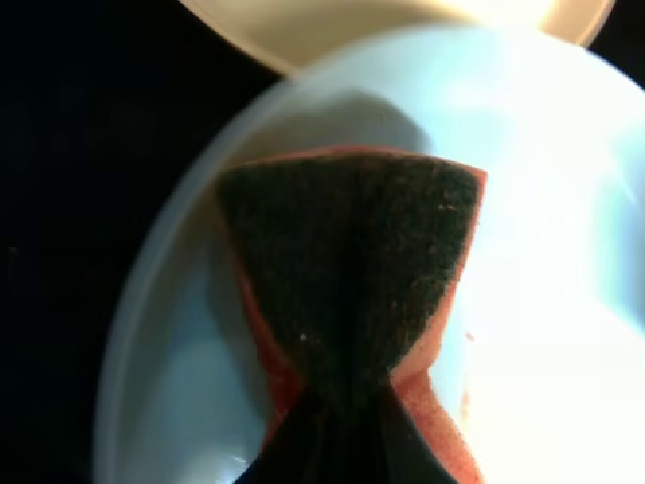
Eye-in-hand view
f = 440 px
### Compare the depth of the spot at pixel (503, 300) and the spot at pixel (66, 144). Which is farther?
the spot at pixel (503, 300)

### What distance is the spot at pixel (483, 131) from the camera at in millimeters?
approximately 128 mm

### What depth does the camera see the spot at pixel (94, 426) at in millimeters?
approximately 112 mm

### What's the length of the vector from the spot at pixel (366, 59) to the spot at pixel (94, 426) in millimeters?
approximately 116 mm

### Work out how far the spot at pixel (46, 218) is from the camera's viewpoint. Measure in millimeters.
approximately 111 mm

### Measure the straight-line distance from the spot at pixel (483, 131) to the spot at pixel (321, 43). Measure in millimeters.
approximately 55 mm

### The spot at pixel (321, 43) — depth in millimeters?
approximately 130 mm

